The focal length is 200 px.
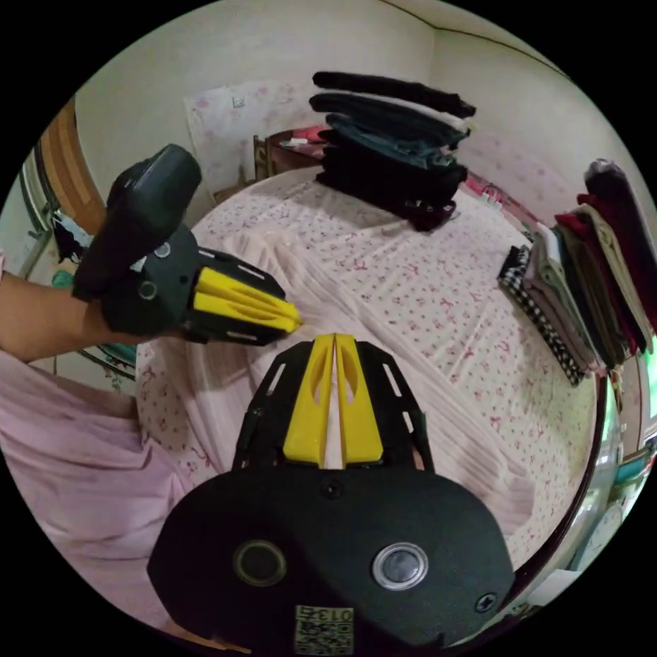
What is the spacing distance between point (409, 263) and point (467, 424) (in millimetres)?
319

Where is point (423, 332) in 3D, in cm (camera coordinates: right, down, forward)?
(15.3, 0.5, 29.8)

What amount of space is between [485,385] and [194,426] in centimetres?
45.3

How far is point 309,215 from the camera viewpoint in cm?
45.2

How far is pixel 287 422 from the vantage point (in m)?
0.067

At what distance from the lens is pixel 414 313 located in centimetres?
31.7

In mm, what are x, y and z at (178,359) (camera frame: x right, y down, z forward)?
(-238, 46, 259)

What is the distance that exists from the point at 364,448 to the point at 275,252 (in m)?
0.388

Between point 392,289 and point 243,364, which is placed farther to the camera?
point 392,289

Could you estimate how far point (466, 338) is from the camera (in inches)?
11.91

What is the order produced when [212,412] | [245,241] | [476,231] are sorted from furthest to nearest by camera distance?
[476,231]
[245,241]
[212,412]

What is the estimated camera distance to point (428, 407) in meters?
0.236

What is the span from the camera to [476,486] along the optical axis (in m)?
0.177

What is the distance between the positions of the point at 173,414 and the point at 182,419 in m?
0.019

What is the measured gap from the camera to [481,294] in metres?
0.362

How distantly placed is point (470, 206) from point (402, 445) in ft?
3.218

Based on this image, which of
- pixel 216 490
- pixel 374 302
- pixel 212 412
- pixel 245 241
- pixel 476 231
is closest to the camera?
pixel 216 490

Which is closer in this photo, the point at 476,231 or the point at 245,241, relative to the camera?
the point at 245,241

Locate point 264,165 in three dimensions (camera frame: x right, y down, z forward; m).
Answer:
(-0.486, -1.257, 1.182)

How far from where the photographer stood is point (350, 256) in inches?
14.90

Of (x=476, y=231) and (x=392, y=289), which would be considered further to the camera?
(x=476, y=231)

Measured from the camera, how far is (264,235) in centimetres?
39.8

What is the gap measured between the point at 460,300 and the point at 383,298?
17.4 centimetres
